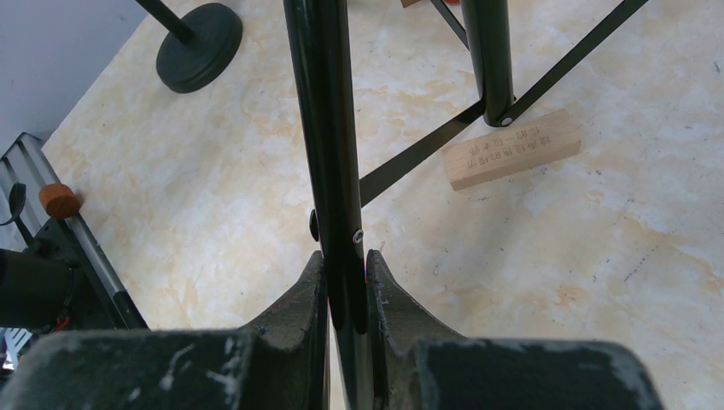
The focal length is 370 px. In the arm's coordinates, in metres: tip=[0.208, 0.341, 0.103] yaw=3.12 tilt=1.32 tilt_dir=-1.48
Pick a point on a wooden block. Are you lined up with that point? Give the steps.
Wooden block: pixel (531, 144)
Going straight down, the gripper lands at: (413, 298)
Offset right in the image ≈ 0.081 m
Offset up in the image ≈ 0.079 m
Image right, in the arm's axes = (cos(yaw), sin(yaw)) = (cos(3.12), sin(3.12)) = (-1.000, 0.022)
Image up, in the arm's axes = (-sin(yaw), cos(yaw)) = (-0.022, -1.000)
Move = offset right × image right + offset up × image up = 0.081 × (-1.000, 0.022) + 0.079 × (-0.022, -1.000) = (-0.083, -0.077) m
New position = tip + move = (0.208, 0.341) + (-0.083, -0.077) = (0.125, 0.264) m
Distance to move = √((-0.083)² + (-0.077)²) = 0.113 m
Lined up (within 0.02 m)? 0.113 ≥ 0.02, so no
